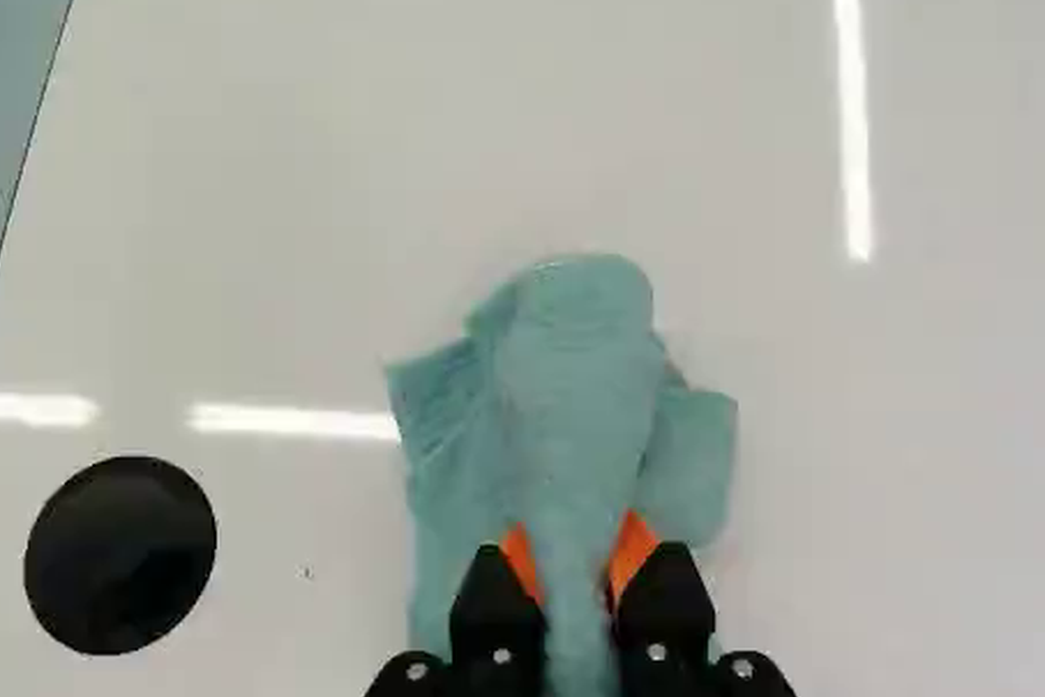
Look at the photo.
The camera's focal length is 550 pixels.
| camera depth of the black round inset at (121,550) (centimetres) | 24.9 |
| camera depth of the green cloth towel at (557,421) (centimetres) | 15.6 |
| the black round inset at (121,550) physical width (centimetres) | 9.0 |
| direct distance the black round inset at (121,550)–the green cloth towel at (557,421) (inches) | 9.1 |
